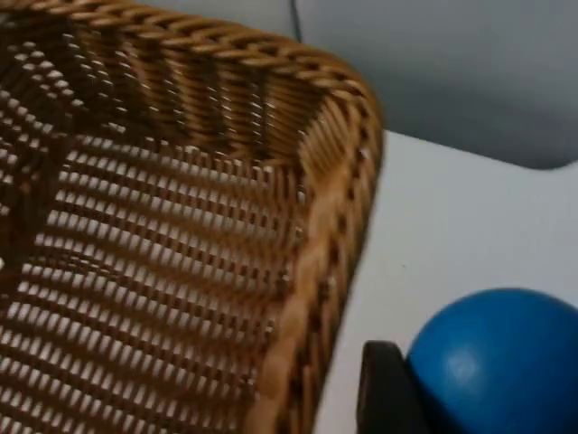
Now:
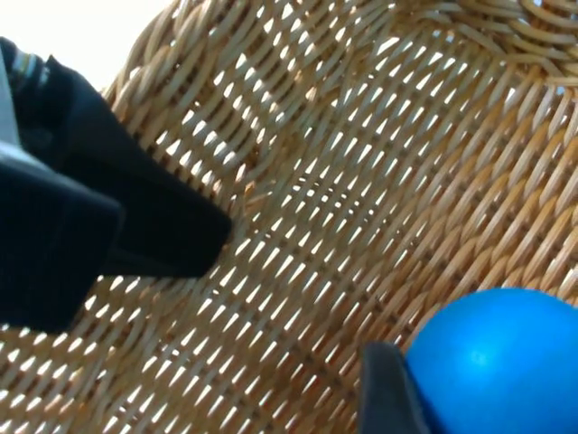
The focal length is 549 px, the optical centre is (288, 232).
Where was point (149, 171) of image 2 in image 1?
out of view
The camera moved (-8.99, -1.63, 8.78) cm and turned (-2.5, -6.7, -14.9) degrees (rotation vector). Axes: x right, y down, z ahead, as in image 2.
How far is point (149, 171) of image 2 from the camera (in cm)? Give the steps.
Same point in image 1: out of view, so can't triangulate
Estimated depth ≈ 14.4 cm
